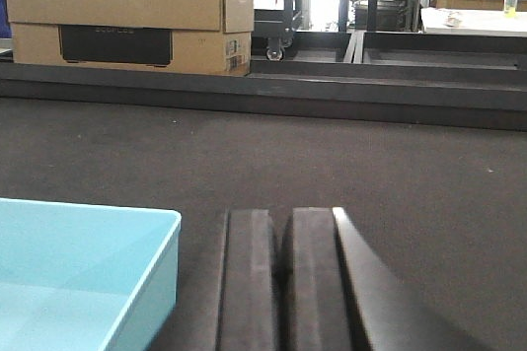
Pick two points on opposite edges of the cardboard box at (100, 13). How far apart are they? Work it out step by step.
Real size: about 53.8 cm
Opposite edges: (8, 10), (252, 20)
Apparent size = sqrt((252 - 8)^2 + (20 - 10)^2) = 244 px
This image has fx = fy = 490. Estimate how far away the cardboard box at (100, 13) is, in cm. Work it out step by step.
Depth = focal length * real size / apparent size = 490 * 53.8 / 244 = 108.0 cm
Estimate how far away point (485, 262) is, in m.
0.544
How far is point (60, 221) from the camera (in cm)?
47.7
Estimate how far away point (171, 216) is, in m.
0.459
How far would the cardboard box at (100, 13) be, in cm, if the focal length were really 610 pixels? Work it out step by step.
Depth = focal length * real size / apparent size = 610 * 53.8 / 244 = 134.5 cm
